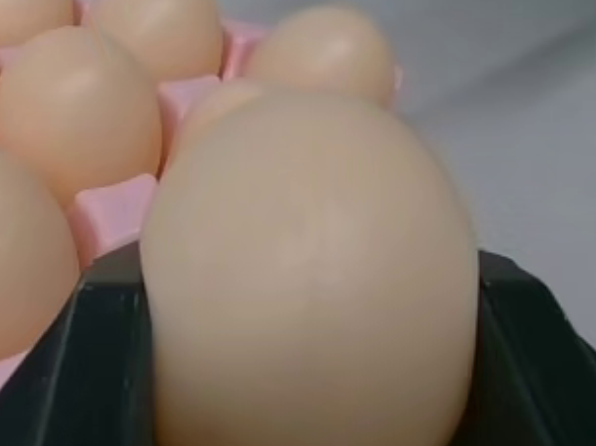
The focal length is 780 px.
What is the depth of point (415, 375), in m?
0.07
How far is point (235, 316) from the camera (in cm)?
7.2
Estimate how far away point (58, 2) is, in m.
0.21
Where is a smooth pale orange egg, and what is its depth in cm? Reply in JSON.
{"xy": [77, 115], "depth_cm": 16.0}
